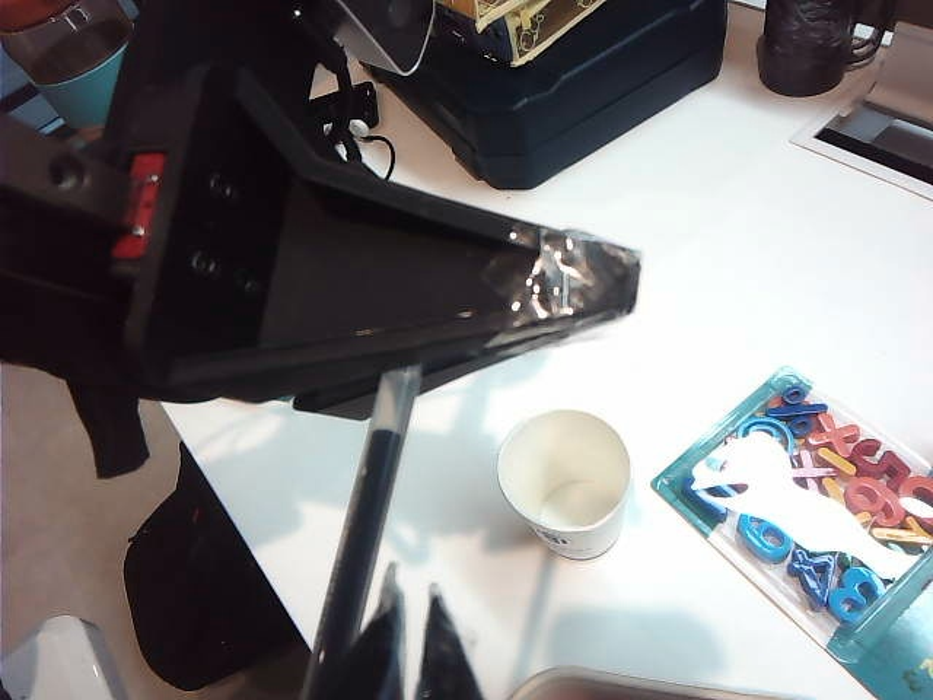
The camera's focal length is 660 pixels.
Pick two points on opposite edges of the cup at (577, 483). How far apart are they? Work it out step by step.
Actual size ≈ 7.6 cm
Edges: (520, 426), (617, 523)
Size in the image = √((617 − 520)² + (523 − 426)²) = 137 px
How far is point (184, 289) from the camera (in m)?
0.12
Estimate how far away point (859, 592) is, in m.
0.36
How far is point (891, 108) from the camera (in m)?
0.58
